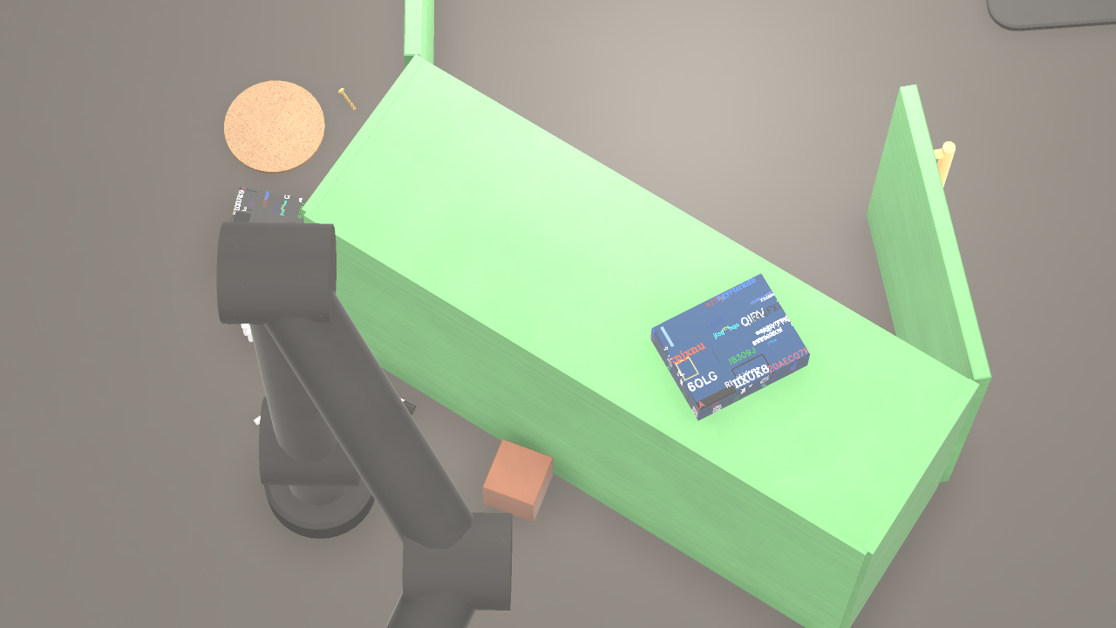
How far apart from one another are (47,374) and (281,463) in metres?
0.294

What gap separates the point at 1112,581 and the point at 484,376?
56.9 centimetres

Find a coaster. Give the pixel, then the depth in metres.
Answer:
(274, 126), 2.616 metres

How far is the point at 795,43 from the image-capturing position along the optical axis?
2.654 metres

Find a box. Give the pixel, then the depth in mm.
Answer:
(730, 346), 2234 mm

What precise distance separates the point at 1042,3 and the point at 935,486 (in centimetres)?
49.4

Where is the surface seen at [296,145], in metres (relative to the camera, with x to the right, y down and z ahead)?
(-0.236, -0.152, 2.610)

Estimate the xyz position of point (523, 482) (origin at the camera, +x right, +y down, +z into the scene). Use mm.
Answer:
(-29, 143, 2450)

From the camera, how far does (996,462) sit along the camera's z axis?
250.7cm

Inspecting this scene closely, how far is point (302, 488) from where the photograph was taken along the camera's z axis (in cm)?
241.5

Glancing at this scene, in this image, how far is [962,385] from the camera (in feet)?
7.387

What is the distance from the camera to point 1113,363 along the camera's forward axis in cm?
254.1

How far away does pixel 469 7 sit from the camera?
2.666 meters

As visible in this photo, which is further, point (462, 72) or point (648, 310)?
point (462, 72)

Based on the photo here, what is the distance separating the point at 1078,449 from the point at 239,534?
729mm

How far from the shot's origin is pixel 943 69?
2.645 meters

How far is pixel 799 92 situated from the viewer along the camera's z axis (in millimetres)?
2636

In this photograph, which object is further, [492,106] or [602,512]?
[602,512]
